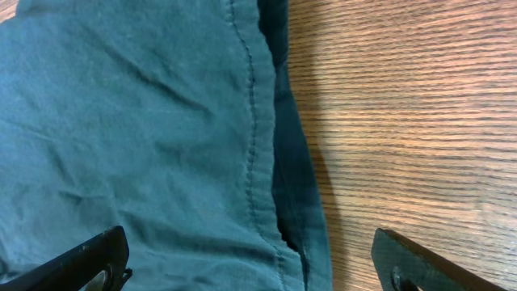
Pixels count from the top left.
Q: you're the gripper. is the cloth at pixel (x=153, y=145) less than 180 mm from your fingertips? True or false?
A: True
